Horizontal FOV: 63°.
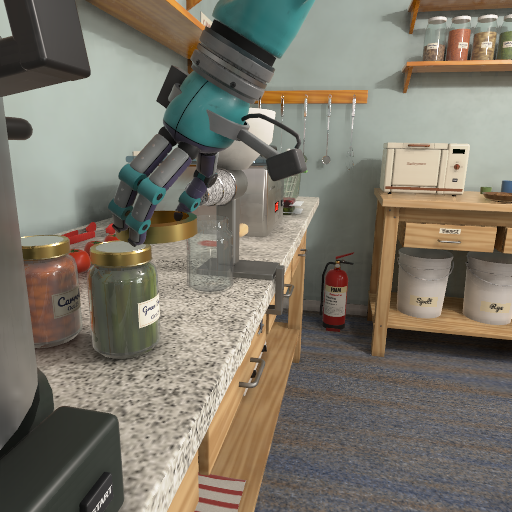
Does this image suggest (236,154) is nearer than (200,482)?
Yes

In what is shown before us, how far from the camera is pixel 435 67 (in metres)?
2.354

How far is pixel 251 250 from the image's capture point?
0.997 meters

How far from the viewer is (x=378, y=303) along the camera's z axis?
90.17 inches

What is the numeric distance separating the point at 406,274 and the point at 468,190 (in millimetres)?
730

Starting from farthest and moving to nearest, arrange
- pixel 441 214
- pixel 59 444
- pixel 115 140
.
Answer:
pixel 441 214
pixel 115 140
pixel 59 444

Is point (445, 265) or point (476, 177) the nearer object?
point (445, 265)

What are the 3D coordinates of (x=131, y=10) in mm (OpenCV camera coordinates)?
(-390, -770, 1303)

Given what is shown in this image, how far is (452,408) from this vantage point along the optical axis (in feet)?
6.239

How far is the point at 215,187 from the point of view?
0.650 meters

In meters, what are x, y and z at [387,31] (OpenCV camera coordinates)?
(0.790, -1.349, 2.496)

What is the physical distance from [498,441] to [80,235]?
176.3cm

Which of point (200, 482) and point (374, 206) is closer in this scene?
point (200, 482)

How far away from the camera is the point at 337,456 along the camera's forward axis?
62.63 inches

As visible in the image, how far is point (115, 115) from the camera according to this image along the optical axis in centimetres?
142.4

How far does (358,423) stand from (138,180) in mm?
1751

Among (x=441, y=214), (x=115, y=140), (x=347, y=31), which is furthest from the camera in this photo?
(x=347, y=31)

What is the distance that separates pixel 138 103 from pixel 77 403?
140.6 centimetres

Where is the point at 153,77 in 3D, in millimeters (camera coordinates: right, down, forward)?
(-414, -721, 1678)

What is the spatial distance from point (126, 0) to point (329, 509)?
169.7 cm

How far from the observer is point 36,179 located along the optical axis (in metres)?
1.079

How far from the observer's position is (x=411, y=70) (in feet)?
7.790

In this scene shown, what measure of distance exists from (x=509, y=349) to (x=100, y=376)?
2.678 metres
